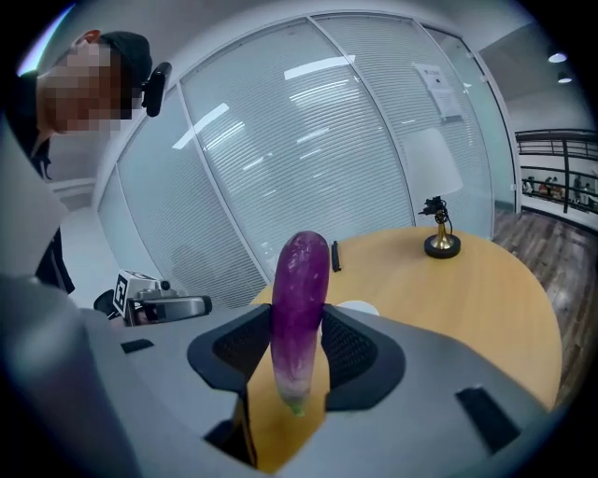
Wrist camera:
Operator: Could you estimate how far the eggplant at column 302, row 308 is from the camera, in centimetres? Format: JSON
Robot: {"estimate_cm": 10.0}
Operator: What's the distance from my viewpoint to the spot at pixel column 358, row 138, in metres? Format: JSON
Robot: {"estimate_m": 0.666}
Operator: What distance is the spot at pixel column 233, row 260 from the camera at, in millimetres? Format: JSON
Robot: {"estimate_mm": 956}
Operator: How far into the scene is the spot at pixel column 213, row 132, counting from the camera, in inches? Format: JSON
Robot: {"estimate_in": 27.1}
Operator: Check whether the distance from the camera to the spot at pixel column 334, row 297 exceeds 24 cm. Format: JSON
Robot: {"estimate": true}
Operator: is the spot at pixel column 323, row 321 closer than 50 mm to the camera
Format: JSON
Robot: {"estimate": false}
